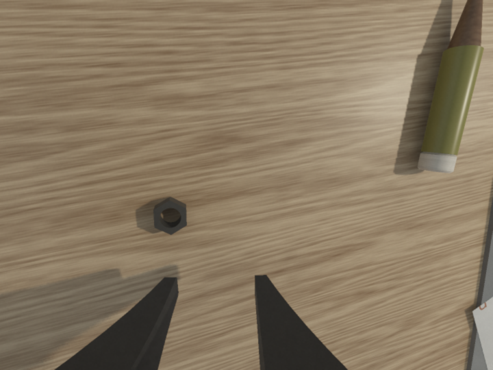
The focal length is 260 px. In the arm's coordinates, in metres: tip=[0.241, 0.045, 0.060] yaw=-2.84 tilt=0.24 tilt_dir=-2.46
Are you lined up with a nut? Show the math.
Nut: pixel (165, 224)
Going straight down, the gripper lands at: (209, 254)
Offset right in the image ≈ -0.018 m
Offset up in the image ≈ 0.018 m
Image right, in the arm's axes = (cos(yaw), sin(yaw)) = (cos(-2.84), sin(-2.84)) = (-0.955, -0.297)
Image up, in the arm's axes = (-sin(yaw), cos(yaw)) = (0.297, -0.955)
Move = offset right × image right + offset up × image up = -0.018 × (-0.955, -0.297) + 0.018 × (0.297, -0.955) = (0.023, -0.012) m
Goal = tip + move = (0.241, 0.045) + (0.023, -0.012) = (0.264, 0.033) m
Distance to move = √(0.023² + (-0.012)²) = 0.026 m
Lined up (within 0.02 m)? 0.026 ≥ 0.02, so no
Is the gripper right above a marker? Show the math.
Marker: pixel (453, 92)
Going straight down, the gripper lands at: (209, 254)
Offset right in the image ≈ 0.114 m
Offset up in the image ≈ 0.073 m
Image right, in the arm's axes = (cos(yaw), sin(yaw)) = (cos(-2.84), sin(-2.84)) = (-0.955, -0.297)
Image up, in the arm's axes = (-sin(yaw), cos(yaw)) = (0.297, -0.955)
Move = offset right × image right + offset up × image up = 0.114 × (-0.955, -0.297) + 0.073 × (0.297, -0.955) = (-0.087, -0.104) m
Goal = tip + move = (0.241, 0.045) + (-0.087, -0.104) = (0.154, -0.059) m
Distance to move = √((-0.087)² + (-0.104)²) = 0.136 m
Lined up (within 0.02 m)? 0.136 ≥ 0.02, so no
